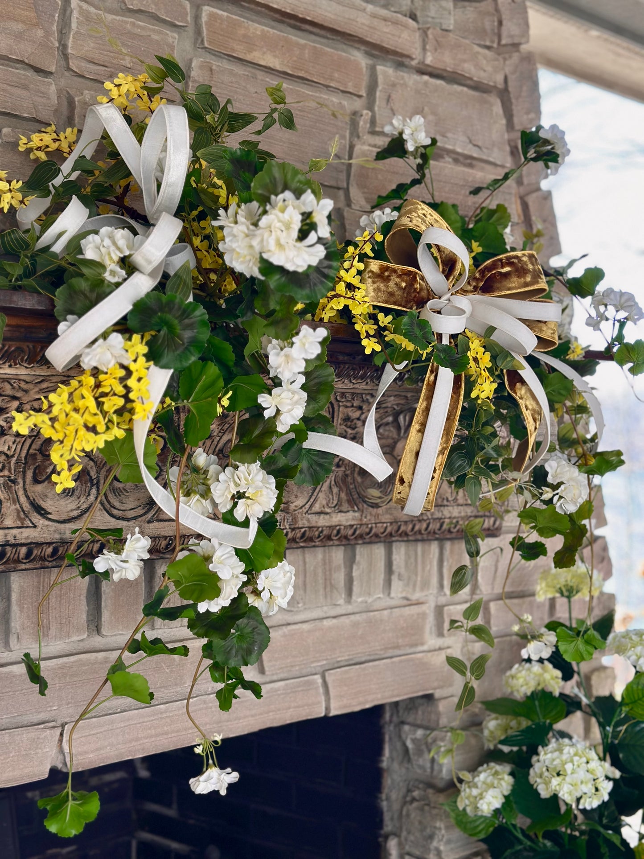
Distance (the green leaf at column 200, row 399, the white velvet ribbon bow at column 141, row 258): 13.8 cm.
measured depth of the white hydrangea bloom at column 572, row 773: 132.3 cm.
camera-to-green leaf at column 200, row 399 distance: 96.9 cm.
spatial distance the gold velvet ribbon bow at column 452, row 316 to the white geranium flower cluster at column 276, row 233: 30.7 cm.
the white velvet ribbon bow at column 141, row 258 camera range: 93.7 cm.
